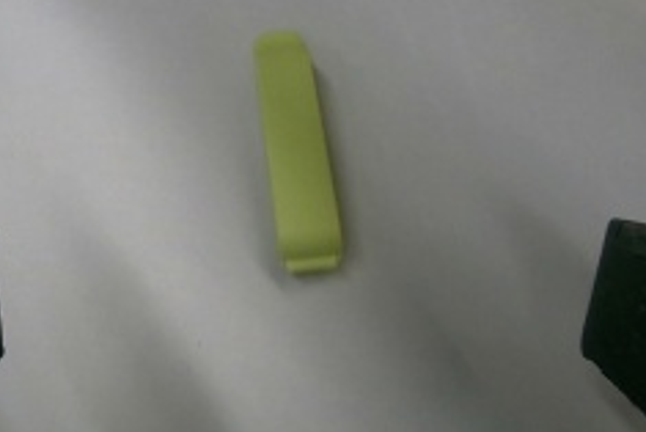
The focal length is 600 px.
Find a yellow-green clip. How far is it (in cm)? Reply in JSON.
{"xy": [295, 158], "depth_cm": 13.0}
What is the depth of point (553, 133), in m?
0.139
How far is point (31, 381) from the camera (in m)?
0.123
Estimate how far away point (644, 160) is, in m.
0.133
